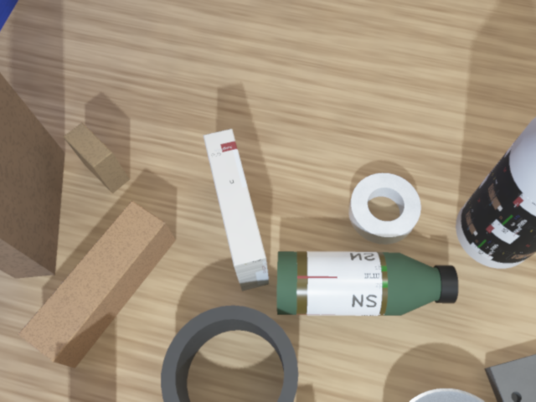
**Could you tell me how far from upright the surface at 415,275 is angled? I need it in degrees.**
66

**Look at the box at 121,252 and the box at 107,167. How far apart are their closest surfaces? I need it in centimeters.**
4.0

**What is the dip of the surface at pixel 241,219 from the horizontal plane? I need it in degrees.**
0

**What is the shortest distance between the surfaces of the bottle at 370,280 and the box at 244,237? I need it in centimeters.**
0.8

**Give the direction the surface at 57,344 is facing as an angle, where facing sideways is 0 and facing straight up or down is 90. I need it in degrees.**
90

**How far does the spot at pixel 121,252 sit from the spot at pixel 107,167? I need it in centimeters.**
8.0

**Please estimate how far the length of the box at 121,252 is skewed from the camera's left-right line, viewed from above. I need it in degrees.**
56

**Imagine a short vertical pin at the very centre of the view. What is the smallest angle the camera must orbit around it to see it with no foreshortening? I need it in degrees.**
66

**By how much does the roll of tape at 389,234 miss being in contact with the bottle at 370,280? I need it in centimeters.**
1.7

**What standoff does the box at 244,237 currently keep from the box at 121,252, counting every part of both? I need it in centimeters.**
4.5

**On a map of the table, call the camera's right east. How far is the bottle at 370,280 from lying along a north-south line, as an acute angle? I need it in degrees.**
84

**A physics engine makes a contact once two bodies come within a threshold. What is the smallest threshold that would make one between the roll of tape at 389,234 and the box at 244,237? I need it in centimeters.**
8.4

